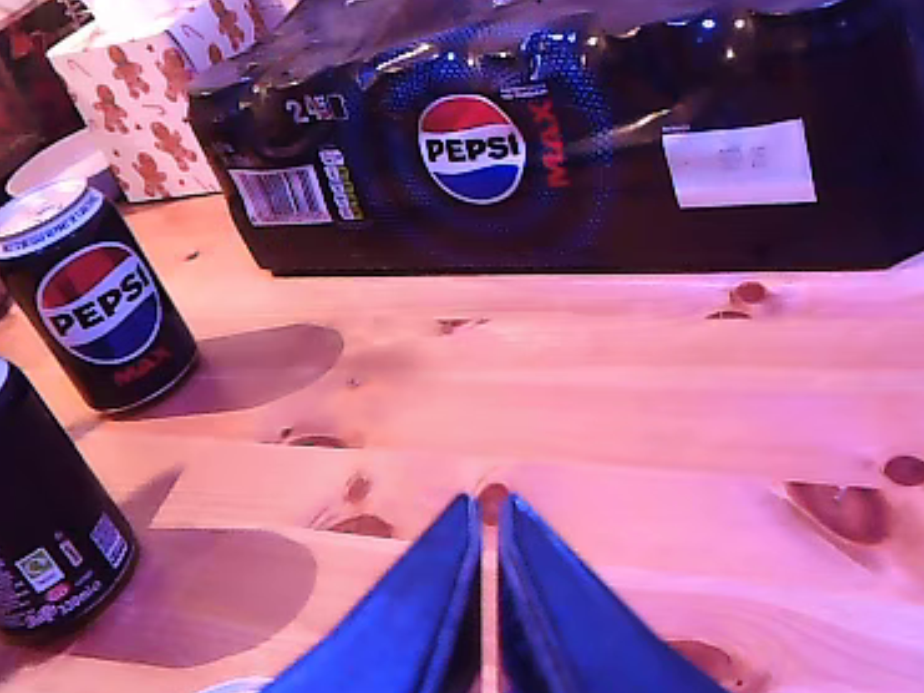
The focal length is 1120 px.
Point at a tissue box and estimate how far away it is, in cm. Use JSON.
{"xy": [130, 81], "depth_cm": 77.3}
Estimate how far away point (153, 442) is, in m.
0.565
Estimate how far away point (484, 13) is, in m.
0.555
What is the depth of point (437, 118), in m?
0.543
